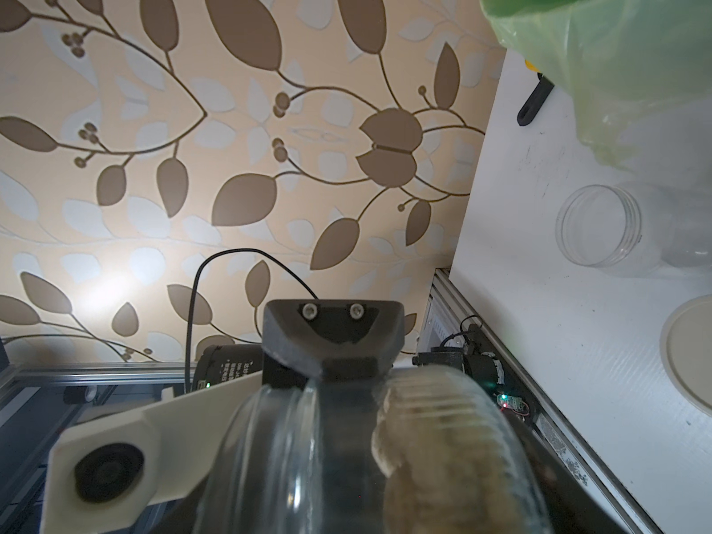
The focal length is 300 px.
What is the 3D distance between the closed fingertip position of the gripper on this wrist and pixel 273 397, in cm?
3.7

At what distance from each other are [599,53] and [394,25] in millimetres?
585

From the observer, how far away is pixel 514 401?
0.432 meters

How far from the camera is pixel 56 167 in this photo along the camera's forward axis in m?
0.609

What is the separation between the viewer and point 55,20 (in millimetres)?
520

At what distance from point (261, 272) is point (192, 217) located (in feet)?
0.586

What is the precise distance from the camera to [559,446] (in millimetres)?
374

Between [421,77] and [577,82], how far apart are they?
1.870 ft

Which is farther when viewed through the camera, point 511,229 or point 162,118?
point 162,118

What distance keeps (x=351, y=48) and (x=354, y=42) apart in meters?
0.010

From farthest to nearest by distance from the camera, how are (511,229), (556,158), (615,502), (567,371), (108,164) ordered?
(108,164) → (511,229) → (556,158) → (567,371) → (615,502)

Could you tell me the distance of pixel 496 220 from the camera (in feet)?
1.738

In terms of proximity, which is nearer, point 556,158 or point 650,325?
point 650,325

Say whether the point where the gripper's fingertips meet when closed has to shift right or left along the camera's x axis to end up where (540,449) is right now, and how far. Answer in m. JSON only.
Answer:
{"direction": "right", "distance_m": 0.038}

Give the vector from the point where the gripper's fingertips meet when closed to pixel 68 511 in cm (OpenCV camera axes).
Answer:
(-12.0, 3.9, 3.2)

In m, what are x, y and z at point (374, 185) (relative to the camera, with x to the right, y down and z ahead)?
(0.046, -0.174, 0.677)

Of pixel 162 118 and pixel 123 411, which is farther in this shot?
pixel 162 118

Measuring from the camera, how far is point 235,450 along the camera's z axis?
3.07 inches

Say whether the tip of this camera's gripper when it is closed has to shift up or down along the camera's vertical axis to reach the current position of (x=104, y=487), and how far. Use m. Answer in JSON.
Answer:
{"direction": "down", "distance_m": 0.037}

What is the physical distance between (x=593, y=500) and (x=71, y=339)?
0.999 meters

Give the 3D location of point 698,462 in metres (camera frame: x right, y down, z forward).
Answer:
(0.302, 0.161, 0.238)

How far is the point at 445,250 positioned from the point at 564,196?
1.260ft

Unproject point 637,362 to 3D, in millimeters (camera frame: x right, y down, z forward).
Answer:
(296, 93, 289)

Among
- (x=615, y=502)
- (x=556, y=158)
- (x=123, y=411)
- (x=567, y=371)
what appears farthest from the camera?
(x=556, y=158)

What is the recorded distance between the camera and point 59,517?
0.414ft

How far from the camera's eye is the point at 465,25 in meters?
0.564

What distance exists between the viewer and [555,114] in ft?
1.333
